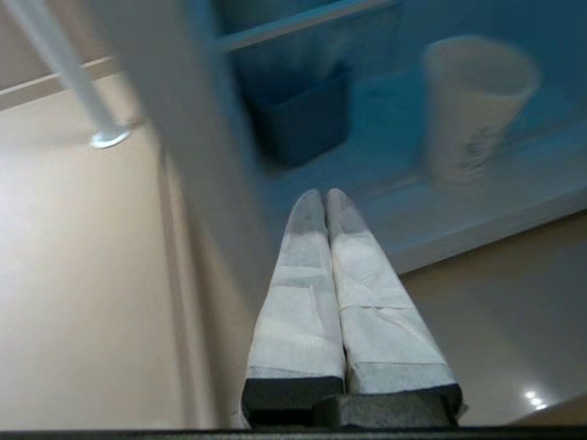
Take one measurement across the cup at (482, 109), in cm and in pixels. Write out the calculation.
True size ~ 10.0 cm
Endpoints: (480, 36), (485, 166)
Size in pixels = sqrt((485 - 480)**2 + (166 - 36)**2) = 130 px
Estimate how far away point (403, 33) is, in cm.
42.1
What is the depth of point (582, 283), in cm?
33.0
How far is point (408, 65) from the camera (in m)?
0.450
